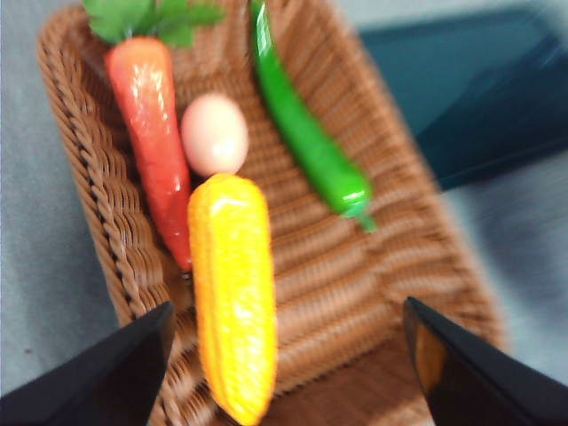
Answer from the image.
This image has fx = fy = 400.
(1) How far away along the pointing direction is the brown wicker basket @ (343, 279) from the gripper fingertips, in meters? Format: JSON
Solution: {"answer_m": 0.143}
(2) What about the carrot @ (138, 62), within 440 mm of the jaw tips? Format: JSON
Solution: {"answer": true}
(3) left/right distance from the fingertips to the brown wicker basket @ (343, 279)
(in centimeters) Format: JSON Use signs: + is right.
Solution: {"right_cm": 3.6}
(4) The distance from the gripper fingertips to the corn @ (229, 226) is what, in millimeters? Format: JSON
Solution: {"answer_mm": 111}
